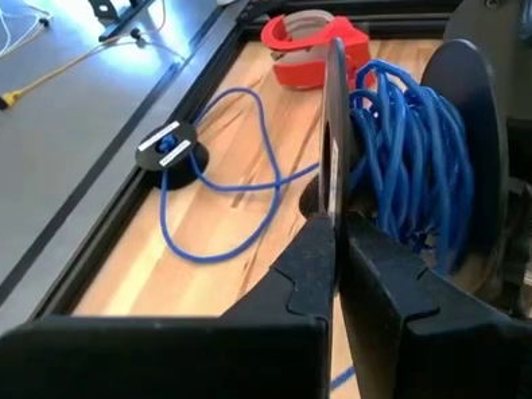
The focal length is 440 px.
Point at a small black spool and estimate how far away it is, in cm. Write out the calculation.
Position in the image: (154, 161)
Edge pixels: (153, 130), (195, 180)
Size in the image = sqrt((195 - 153)^2 + (180 - 130)^2) = 65 px
True size: about 7.1 cm
Distance from the camera = focal length * true size / size in the image = 440 * 7.1 / 65 = 48.1 cm
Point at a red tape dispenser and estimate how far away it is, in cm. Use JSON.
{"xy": [301, 23], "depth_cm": 51.4}
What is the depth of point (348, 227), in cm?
9.3
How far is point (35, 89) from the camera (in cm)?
261.3
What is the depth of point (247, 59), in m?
0.58
